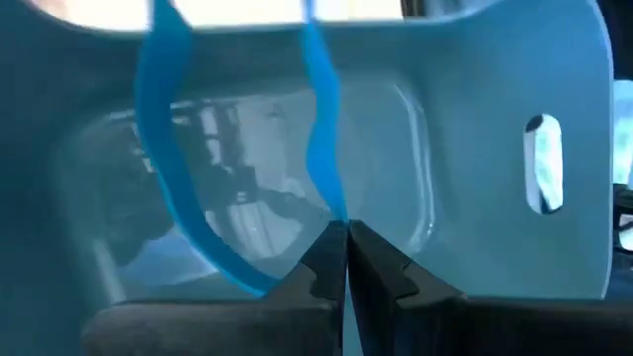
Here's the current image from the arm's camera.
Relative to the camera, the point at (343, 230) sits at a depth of 95 millimetres.
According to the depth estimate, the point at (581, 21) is 134 millimetres from the camera.
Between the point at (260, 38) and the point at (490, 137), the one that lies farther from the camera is the point at (490, 137).
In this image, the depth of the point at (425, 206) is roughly 274 millimetres.
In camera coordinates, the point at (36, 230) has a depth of 146 millimetres.
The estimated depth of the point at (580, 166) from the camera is 160 millimetres.
